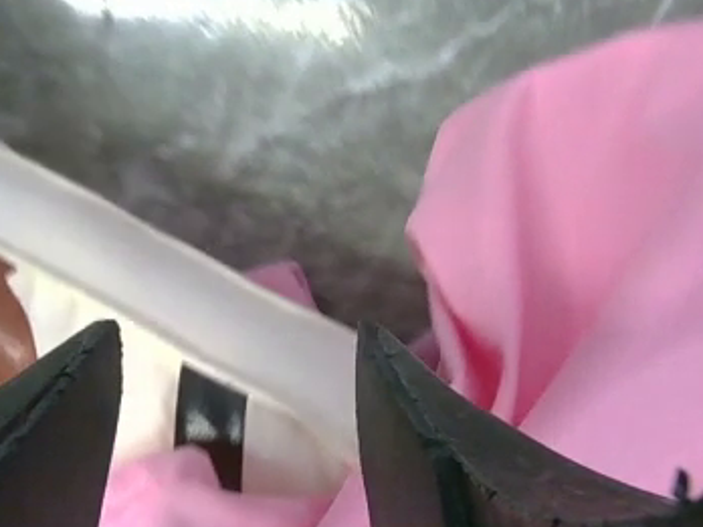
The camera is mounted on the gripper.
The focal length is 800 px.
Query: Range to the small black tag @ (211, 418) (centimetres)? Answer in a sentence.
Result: Relative to the camera, the small black tag @ (211, 418) sits at a depth of 20.3 cm.
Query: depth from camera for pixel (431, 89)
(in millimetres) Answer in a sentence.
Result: From the viewpoint of this photo, pixel (431, 89) is 300 mm away.
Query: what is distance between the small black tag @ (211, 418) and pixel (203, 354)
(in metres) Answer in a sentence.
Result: The direct distance between the small black tag @ (211, 418) and pixel (203, 354) works out to 0.017 m.
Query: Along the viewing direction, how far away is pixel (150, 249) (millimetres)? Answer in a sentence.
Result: Pixel (150, 249) lies at roughly 217 mm from the camera.
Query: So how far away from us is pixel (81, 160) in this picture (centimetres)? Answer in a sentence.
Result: From the viewpoint of this photo, pixel (81, 160) is 32.8 cm away.
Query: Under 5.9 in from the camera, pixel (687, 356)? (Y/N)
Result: N.
